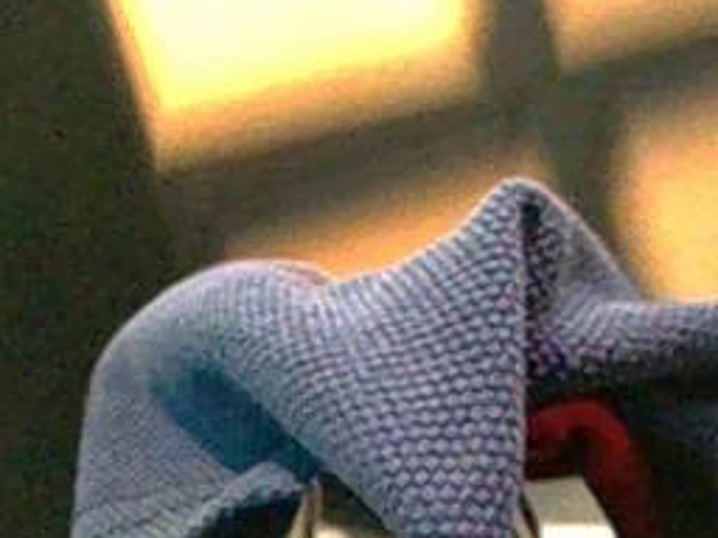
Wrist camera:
further back: the spot at column 702, row 74 or the spot at column 206, row 460	spot at column 702, row 74
the spot at column 206, row 460 to the spot at column 239, row 382 straight line (centimetres)	1.2
the spot at column 696, row 365 camera range (centimetres)	10.2
